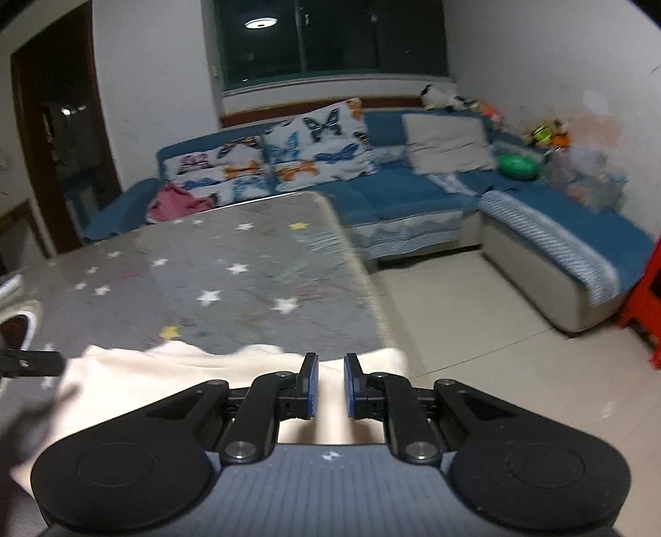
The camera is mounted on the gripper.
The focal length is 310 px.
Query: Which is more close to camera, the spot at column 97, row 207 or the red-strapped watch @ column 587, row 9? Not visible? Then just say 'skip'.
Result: skip
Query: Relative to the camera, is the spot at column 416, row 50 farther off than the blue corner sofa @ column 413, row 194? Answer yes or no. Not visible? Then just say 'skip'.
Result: yes
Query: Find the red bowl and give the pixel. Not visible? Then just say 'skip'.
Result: skip
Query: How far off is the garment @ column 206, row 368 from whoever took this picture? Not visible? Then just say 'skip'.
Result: around 0.6 ft
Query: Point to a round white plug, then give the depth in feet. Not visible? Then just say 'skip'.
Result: skip
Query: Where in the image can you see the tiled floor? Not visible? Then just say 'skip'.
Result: column 474, row 322
